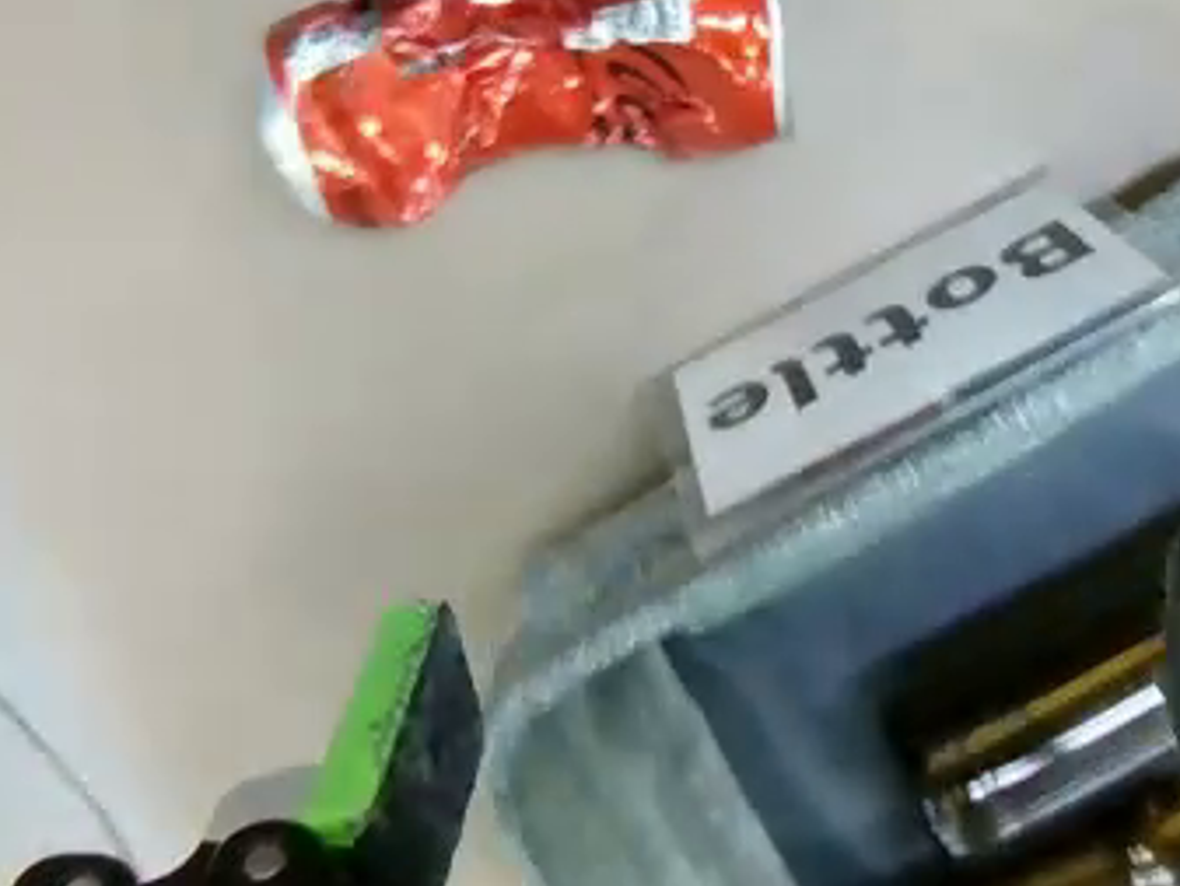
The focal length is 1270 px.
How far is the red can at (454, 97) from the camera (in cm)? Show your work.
Real span ≈ 11.9 cm
Edges: (265, 130), (779, 41)
Apparent span = √((779 - 265)² + (130 - 41)²) = 522 px
Depth = focal length × real span / apparent span = 1270 × 11.9 / 522 = 29.0 cm
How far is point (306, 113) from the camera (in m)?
0.29
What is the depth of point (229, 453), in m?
0.34
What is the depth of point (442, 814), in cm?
12.0
